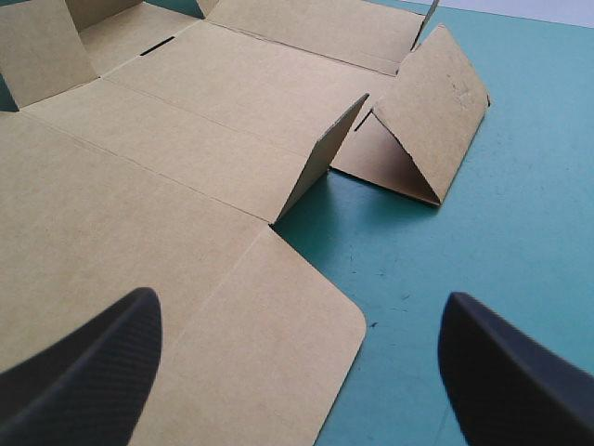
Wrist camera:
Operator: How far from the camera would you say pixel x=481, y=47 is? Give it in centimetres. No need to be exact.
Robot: 59 cm.
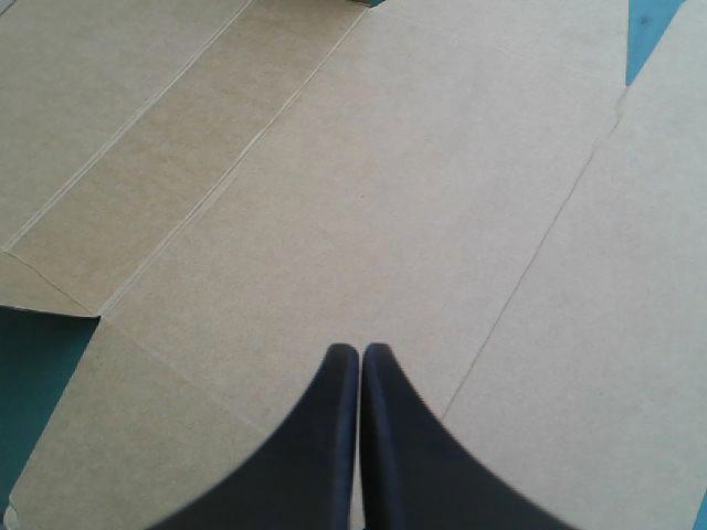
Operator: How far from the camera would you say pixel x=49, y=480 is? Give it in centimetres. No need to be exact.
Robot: 25 cm.
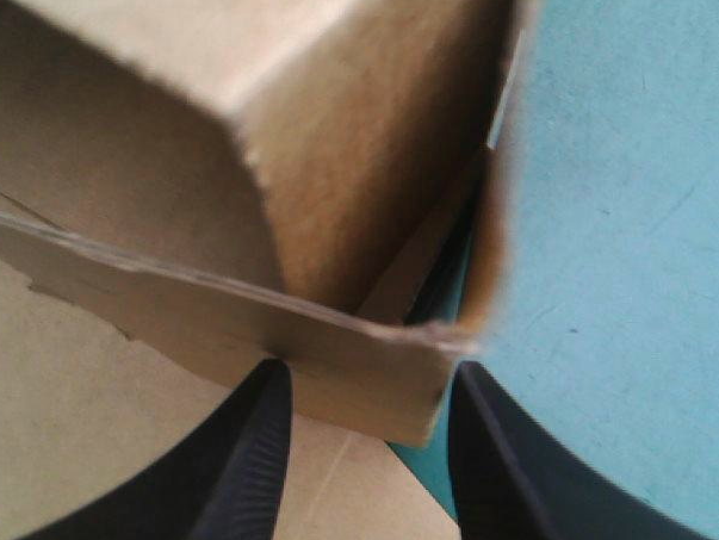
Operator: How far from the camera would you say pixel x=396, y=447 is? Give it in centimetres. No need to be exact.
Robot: 25 cm.
